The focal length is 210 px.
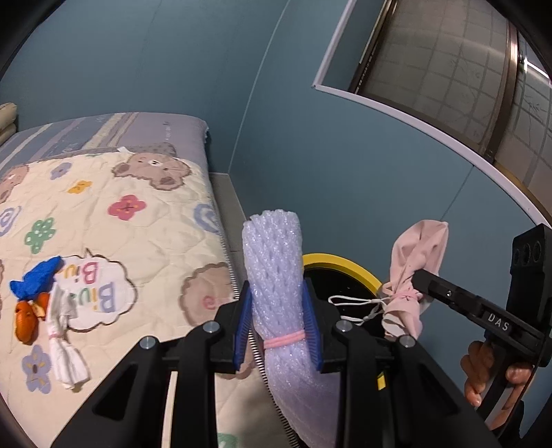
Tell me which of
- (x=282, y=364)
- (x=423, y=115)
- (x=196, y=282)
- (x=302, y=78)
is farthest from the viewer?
(x=302, y=78)

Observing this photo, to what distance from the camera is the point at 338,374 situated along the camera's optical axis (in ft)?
0.274

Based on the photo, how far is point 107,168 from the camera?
41.3 cm

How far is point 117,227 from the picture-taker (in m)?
0.316

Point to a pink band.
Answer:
[284, 340]

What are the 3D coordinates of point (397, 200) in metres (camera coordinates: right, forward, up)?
(0.291, 0.446, 0.081)

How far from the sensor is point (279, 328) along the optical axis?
101 millimetres

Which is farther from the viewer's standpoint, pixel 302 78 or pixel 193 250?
pixel 302 78

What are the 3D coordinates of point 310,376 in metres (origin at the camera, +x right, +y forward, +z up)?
(0.016, 0.083, -0.067)

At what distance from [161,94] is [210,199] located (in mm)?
1215

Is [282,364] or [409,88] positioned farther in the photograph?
[409,88]

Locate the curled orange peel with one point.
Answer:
[25,320]

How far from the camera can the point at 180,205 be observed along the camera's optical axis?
16.53 inches

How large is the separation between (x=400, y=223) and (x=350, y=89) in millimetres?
670

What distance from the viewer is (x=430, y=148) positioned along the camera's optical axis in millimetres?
349

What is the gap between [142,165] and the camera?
46.6 cm

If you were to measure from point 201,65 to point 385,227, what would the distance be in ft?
4.830

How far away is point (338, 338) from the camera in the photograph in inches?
2.88

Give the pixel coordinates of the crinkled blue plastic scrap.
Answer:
(34,278)

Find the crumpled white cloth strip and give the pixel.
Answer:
(63, 341)

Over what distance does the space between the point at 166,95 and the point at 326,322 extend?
161.0 cm
